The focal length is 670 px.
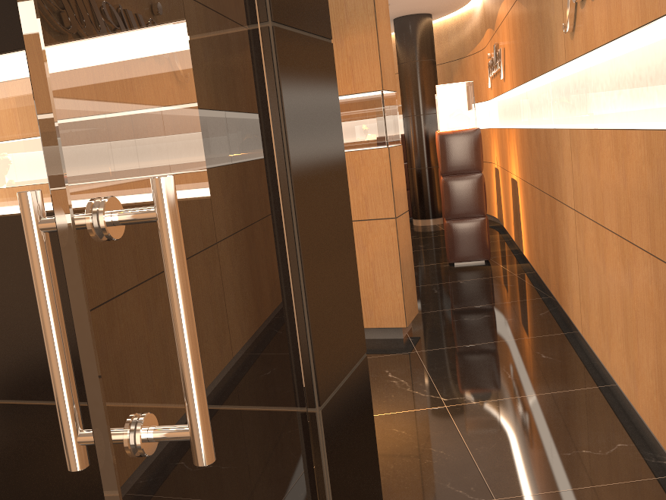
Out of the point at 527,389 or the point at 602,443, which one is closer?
the point at 602,443

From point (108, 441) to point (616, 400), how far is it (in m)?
3.46

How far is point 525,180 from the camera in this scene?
655 cm

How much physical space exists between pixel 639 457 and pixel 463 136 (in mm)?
4762

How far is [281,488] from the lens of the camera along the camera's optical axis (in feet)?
4.25

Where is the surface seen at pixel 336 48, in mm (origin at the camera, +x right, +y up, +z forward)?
(25, 1443, 4808)

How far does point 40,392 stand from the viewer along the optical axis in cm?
185

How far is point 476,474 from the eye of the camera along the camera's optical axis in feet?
9.93

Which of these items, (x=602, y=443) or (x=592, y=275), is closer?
(x=602, y=443)

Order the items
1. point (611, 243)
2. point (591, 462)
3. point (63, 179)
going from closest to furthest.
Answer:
point (63, 179), point (591, 462), point (611, 243)

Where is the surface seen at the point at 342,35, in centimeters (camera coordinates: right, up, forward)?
(7, 153, 477)

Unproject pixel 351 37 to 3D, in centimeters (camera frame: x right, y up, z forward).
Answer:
(13, 151, 476)

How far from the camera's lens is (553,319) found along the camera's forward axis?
5.15 meters

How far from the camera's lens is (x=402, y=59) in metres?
10.6

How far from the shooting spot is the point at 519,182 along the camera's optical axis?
7.05m

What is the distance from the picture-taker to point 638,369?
3137 millimetres

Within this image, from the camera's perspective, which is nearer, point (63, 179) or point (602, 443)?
point (63, 179)

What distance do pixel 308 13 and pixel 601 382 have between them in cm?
307

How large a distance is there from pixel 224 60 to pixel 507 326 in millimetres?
4331

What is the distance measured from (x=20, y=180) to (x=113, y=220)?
3.90 feet

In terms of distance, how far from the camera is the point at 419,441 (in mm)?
3415

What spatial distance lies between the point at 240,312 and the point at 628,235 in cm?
249

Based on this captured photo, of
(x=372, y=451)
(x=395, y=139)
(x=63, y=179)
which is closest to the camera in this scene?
(x=63, y=179)
